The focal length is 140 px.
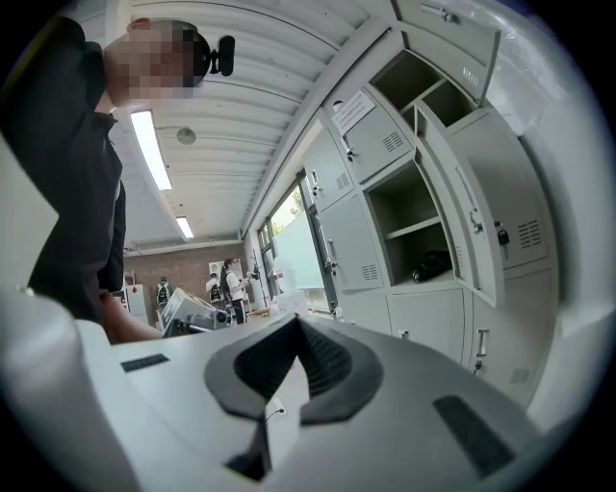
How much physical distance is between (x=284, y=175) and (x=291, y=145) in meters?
0.54

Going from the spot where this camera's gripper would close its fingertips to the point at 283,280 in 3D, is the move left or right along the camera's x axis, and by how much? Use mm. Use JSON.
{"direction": "left", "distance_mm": 280}

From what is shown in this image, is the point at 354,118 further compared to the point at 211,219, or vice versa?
the point at 211,219

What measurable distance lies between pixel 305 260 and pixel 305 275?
27.1 cm

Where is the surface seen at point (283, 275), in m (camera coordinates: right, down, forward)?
(-0.286, 0.397, 1.838)

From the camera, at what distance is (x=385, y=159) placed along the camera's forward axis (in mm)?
477

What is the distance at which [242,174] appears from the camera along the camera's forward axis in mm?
2321

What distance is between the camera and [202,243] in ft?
12.69

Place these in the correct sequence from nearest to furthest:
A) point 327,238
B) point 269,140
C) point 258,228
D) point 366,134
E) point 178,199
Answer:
point 366,134
point 327,238
point 269,140
point 178,199
point 258,228

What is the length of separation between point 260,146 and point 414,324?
2.52 m

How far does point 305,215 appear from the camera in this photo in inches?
92.10

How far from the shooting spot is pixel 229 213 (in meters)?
3.47

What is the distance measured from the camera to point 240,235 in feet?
14.78

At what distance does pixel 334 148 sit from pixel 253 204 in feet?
9.36

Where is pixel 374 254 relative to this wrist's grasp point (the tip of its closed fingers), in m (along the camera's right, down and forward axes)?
(0.300, -0.012, 0.476)

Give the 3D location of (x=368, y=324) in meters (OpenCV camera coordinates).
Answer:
(0.303, 0.388, 0.624)

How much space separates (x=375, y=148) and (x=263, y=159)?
85.32 inches

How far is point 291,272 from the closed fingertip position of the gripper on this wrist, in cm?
179.6

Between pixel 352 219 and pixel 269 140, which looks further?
pixel 269 140

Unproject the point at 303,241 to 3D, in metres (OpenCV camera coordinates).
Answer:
(-0.035, -0.049, 2.490)

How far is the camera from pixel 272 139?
1816 mm

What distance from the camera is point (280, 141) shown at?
72.05 inches

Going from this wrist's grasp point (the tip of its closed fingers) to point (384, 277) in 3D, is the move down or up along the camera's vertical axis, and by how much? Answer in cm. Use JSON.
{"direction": "down", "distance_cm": 8.3}

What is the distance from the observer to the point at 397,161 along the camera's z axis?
0.45 m

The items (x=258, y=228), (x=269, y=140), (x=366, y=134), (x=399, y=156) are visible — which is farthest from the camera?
(x=258, y=228)

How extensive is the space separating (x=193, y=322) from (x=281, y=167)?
237.9cm

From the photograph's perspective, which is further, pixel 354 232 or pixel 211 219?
pixel 211 219
